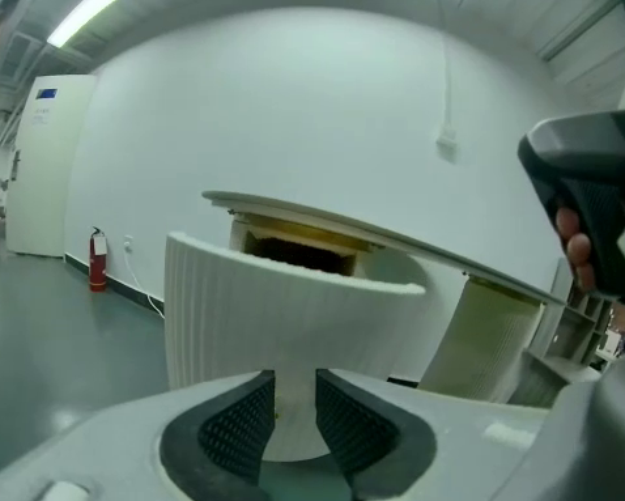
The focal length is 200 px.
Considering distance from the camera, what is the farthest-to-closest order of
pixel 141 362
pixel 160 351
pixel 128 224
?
pixel 128 224, pixel 160 351, pixel 141 362

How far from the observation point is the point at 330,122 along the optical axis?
87.3cm

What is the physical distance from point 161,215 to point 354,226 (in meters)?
1.20

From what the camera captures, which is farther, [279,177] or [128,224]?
[128,224]

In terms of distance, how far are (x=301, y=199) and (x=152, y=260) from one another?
1.01m

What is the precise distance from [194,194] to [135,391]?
1.03 meters

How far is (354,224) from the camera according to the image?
316 millimetres

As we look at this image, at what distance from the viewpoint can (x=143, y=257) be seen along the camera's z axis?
1044mm

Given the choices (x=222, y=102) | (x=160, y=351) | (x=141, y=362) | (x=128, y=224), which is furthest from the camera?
(x=128, y=224)

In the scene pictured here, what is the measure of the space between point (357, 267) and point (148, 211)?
129.8 centimetres

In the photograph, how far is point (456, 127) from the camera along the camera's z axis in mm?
811

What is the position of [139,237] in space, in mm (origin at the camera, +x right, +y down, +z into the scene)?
(-1125, -117, 1034)

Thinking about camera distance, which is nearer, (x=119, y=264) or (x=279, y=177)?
(x=279, y=177)

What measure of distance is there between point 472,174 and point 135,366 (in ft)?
6.30

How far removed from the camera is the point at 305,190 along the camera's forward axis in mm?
905

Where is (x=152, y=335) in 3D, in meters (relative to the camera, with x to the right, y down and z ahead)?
(-0.926, 0.470, 0.868)

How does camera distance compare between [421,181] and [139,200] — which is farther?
[139,200]

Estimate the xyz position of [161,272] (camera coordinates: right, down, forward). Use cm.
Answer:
(-93.8, 11.8, 103.2)

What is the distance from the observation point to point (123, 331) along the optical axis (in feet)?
2.66

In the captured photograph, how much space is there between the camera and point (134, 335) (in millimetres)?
819

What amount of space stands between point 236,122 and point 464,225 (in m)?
1.26

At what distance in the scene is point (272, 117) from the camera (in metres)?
0.90

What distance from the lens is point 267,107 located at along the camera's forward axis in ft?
2.95
